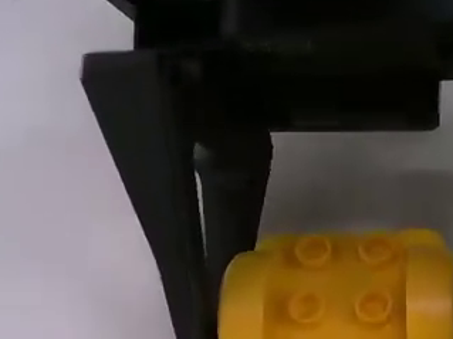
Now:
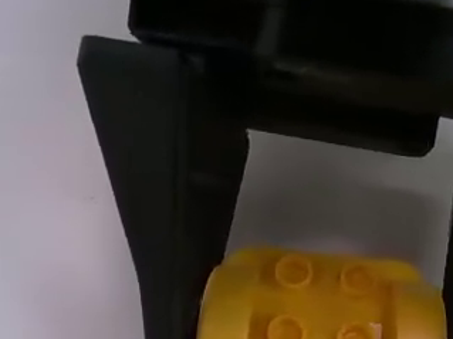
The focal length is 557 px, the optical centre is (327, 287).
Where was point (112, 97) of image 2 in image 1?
[111, 104]
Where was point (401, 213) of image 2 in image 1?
[430, 192]
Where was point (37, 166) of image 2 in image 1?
[95, 202]
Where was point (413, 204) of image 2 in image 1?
[442, 183]
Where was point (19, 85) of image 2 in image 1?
[78, 137]
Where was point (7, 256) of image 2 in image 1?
[73, 281]
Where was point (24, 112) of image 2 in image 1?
[83, 159]
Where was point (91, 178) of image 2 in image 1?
hidden
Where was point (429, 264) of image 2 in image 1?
out of view
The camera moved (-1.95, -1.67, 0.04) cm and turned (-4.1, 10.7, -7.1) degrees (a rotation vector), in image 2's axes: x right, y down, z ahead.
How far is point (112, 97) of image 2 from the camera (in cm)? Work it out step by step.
Same point in image 1: (111, 104)
Lens distortion: small
Without the rotation = (111, 104) rotated by (4.1, -10.7, 7.1) degrees = (3, 3)
Disparity in x = 3 - 112 = -109 px
Pixels from centre = 3 - 327 = -324 px
Depth = (focal length * move right - pixels from centre * move ahead) / disparity = (557 * (-1.95) - (-324) * 0.04) / (-109) = (-1086.15 - (-12.96)) / (-109) = -1073.19 / (-109) = 9.8 cm
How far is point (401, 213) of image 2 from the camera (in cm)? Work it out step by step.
Same point in image 1: (430, 192)
Lens distortion: small
Without the rotation = (430, 192) rotated by (4.1, -10.7, 7.1) degrees = (339, 160)
Disparity in x = 339 - 401 = -62 px
Pixels from centre = 339 - 327 = 12 px
Depth = (focal length * move right - pixels from centre * move ahead) / disparity = (557 * (-1.95) - 12 * 0.04) / (-62) = (-1086.15 - 0.48) / (-62) = -1086.63 / (-62) = 17.5 cm
